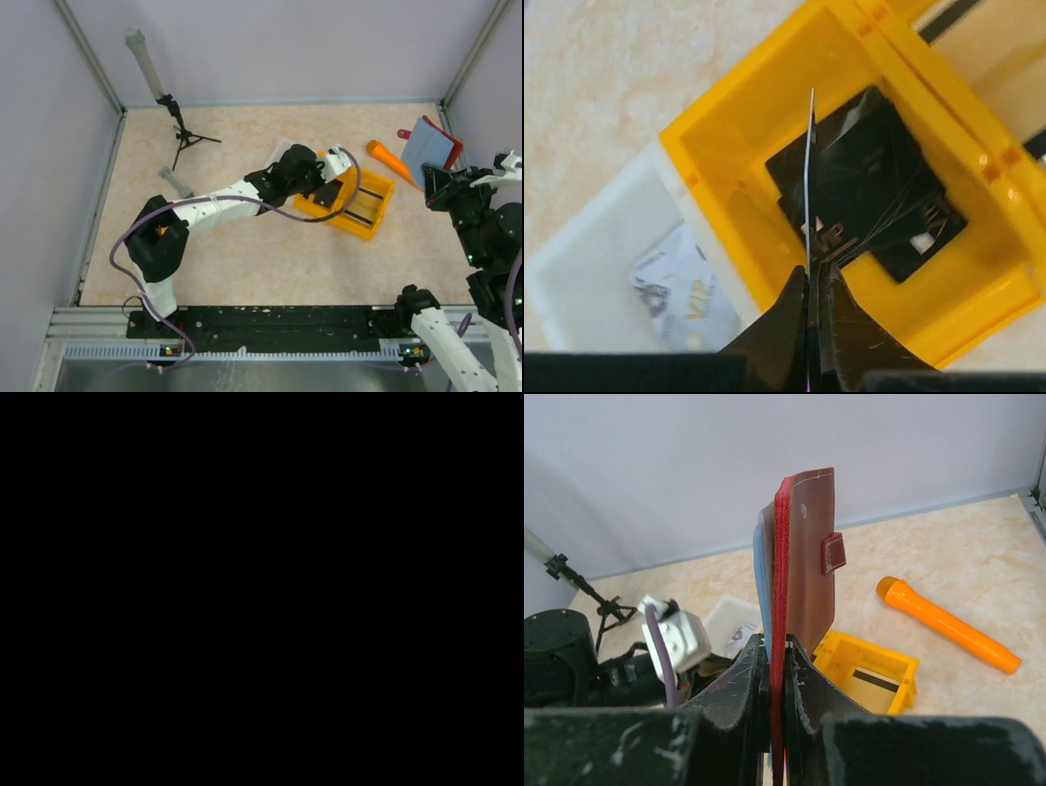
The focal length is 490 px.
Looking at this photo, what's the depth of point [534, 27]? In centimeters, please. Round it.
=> 44 centimeters
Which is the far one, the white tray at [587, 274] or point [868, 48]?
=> the white tray at [587, 274]
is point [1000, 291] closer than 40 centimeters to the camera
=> yes
